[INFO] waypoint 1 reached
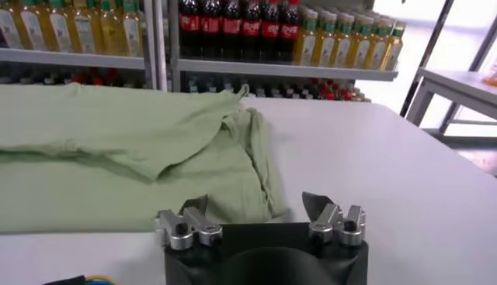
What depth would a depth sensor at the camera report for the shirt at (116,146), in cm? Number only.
27.1
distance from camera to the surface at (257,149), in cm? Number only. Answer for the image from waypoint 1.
29.8
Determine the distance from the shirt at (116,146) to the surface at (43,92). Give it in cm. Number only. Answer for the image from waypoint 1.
21.4
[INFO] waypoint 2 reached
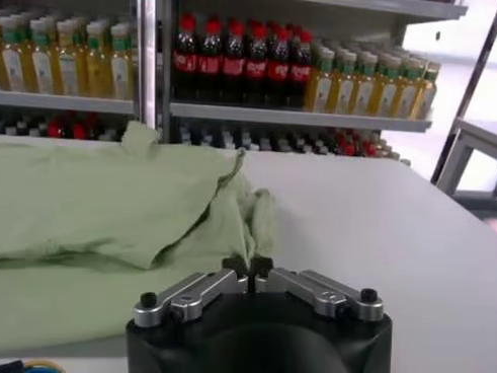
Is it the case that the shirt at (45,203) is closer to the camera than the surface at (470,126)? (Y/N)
Y
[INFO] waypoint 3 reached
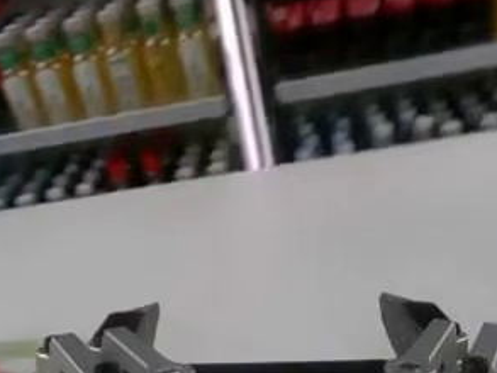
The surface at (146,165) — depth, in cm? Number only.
117.5
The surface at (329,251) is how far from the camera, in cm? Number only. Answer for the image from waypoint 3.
42.9
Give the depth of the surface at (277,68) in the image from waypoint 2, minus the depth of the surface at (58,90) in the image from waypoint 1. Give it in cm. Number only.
63.5
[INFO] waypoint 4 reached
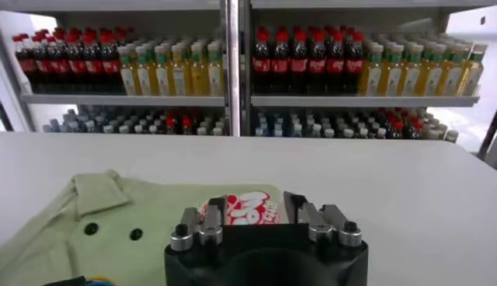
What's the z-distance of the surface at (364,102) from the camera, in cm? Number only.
99.6
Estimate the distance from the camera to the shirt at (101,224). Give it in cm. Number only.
31.0
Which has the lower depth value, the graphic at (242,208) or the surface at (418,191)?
graphic at (242,208)
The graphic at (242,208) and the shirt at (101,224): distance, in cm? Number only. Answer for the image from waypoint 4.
17.5
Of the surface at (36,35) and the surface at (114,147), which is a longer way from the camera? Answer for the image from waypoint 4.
surface at (36,35)
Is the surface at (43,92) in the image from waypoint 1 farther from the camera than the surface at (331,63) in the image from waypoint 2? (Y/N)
N
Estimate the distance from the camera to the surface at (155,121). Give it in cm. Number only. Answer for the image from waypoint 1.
34.0
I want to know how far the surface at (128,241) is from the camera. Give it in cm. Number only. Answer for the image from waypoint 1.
18.6
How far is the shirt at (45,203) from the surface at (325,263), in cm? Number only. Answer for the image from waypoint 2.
29.5
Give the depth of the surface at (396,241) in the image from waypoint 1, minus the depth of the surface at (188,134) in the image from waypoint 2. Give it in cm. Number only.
-100.3
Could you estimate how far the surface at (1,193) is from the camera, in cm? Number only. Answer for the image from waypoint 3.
126.7
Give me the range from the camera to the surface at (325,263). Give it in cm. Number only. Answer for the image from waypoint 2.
32.5
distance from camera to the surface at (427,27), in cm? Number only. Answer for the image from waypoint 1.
154.5
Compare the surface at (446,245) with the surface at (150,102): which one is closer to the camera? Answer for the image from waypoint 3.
surface at (446,245)
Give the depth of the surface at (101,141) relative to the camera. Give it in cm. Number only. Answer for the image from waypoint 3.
137.9
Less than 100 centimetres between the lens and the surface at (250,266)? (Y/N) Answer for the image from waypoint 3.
Y
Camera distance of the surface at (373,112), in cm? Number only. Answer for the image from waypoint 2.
112.3
